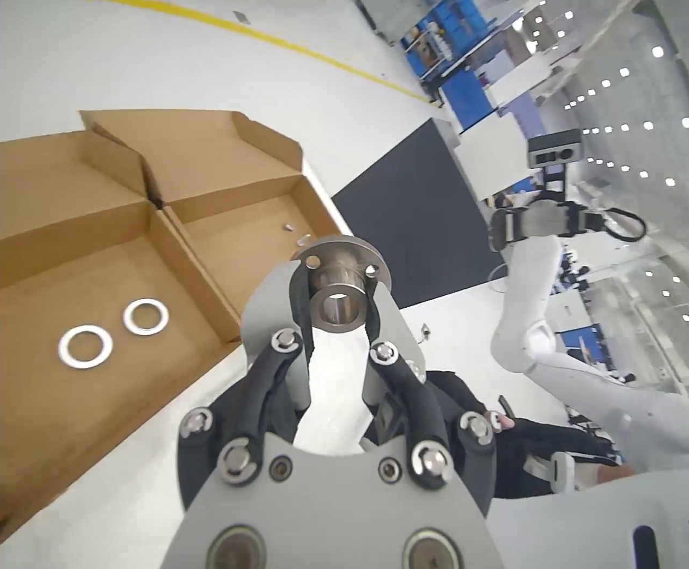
Depth-wise, point (109, 94) exceeds the metal flanged hub at (337, 280) by 93.0 cm.
From where the picture was taken, point (594, 372) is about 47.3 cm away.
The depth gap between point (525, 346) and the farther point (486, 392) is 225.2 cm.
The depth at point (205, 438) is 6.6 cm.
From the metal flanged hub at (337, 280) to point (205, 438) it is 7.4 cm.
